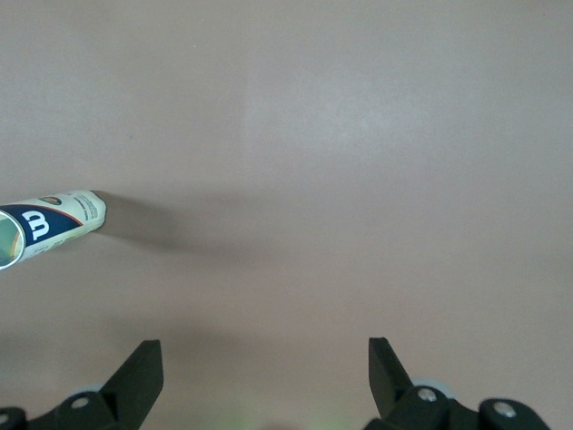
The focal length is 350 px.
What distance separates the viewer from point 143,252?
62.3cm

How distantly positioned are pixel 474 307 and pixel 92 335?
71.4 cm

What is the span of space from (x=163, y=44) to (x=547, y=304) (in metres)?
0.816

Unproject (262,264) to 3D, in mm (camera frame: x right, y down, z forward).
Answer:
(-42, 88, 627)

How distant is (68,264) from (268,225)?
36.6 cm

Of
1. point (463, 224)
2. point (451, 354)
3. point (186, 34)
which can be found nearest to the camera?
point (186, 34)

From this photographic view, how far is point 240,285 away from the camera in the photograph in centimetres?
63.4

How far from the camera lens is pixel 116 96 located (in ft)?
1.885

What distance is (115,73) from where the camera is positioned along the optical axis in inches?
22.36

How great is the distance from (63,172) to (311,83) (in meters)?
0.446

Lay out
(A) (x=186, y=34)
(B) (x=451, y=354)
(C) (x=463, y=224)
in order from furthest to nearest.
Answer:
(B) (x=451, y=354) > (C) (x=463, y=224) > (A) (x=186, y=34)

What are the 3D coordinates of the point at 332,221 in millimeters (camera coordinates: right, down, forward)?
(81, 12, 614)

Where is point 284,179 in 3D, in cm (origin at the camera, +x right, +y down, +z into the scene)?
(-0.3, -6.1, 60.0)

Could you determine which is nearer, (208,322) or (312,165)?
(312,165)

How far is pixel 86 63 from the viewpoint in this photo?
56.5cm

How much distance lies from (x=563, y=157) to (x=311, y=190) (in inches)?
17.20

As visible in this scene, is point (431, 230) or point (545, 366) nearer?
point (431, 230)

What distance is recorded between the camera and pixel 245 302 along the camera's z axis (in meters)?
0.640

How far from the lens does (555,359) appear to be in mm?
665

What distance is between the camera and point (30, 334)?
65.0 cm

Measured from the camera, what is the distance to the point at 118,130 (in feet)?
1.916

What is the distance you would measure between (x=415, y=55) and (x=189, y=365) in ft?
2.225

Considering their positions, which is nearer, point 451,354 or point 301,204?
point 301,204
